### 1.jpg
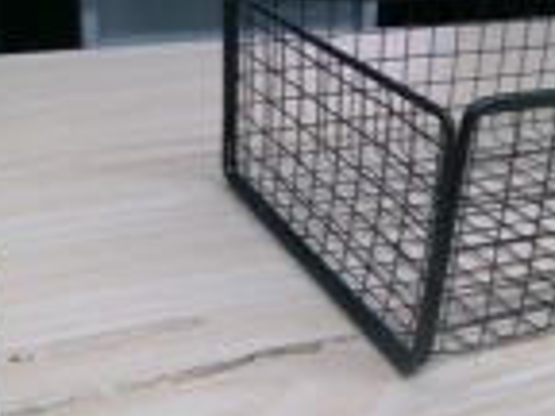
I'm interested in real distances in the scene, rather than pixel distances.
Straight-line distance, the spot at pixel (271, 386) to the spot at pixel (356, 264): 7 cm.
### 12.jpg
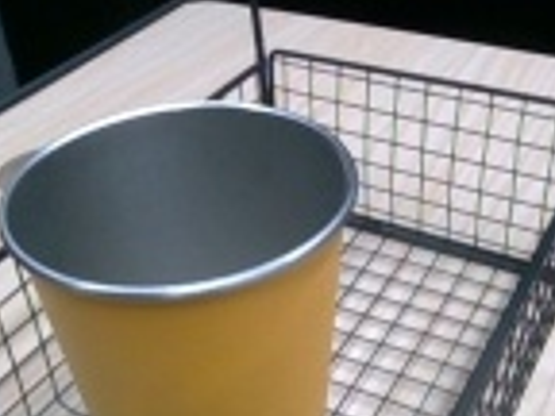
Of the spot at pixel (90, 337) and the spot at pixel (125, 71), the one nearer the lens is the spot at pixel (90, 337).
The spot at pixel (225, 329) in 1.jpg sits 26 cm from the camera.
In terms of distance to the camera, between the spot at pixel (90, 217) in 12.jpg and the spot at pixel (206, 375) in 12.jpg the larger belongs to the spot at pixel (90, 217) in 12.jpg.
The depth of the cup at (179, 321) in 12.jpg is 17 cm.
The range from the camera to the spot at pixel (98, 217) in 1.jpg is 32 cm.
